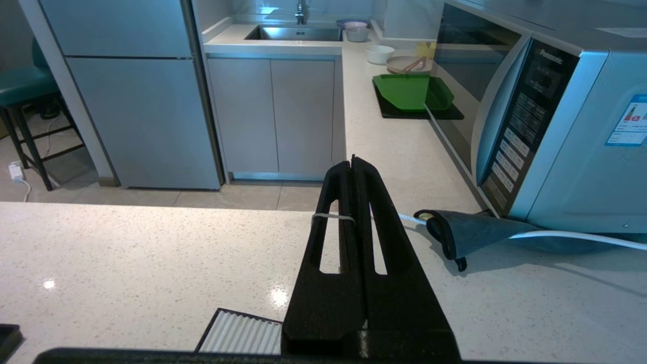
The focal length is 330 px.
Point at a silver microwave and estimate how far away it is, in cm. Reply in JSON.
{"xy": [544, 135], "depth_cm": 39.0}
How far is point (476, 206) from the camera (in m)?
0.56
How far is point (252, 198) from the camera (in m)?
1.69
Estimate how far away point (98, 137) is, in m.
1.62
